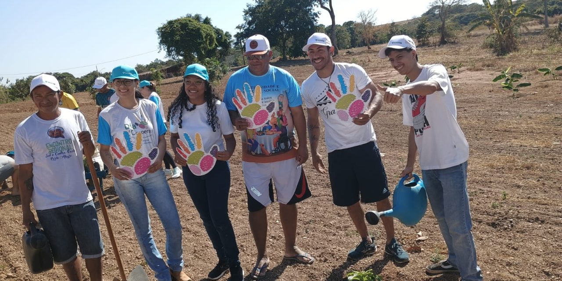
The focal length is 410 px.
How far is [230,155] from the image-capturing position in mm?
3441

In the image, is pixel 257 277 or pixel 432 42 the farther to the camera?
pixel 432 42

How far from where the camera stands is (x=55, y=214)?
3.15 meters

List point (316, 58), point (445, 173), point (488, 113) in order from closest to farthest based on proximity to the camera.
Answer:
point (445, 173), point (316, 58), point (488, 113)

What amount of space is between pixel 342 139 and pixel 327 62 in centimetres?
68

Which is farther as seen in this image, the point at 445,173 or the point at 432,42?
the point at 432,42

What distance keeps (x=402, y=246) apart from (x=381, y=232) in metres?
0.35

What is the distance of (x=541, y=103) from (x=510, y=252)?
6.86 m

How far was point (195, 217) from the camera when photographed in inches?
209

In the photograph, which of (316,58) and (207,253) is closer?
(316,58)

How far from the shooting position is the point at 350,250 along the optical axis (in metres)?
3.96

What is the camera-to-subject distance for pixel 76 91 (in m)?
36.6

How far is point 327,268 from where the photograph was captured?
3678 mm

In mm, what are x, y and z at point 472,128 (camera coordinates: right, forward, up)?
(3638, 7848, 229)

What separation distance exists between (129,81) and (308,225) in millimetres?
2469

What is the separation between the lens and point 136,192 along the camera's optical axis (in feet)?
10.8

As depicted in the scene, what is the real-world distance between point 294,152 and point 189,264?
1.55 meters

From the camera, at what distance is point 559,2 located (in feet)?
159

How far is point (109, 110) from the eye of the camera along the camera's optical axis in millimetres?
3209

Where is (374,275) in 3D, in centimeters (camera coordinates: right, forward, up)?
(72, 320, -104)

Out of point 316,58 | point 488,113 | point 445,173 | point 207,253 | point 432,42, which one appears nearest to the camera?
point 445,173

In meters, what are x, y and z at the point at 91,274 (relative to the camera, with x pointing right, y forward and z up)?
(-1.56, 3.41, -1.10)

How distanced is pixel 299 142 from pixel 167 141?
21.5 ft
